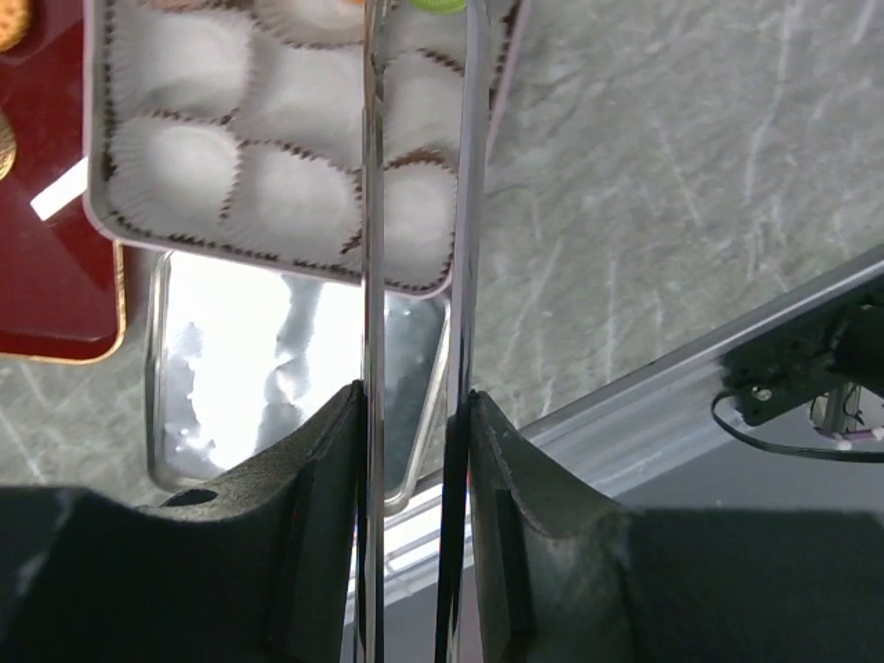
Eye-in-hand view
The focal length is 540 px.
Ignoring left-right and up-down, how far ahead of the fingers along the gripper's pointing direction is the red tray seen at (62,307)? 134mm
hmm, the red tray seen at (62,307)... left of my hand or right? left
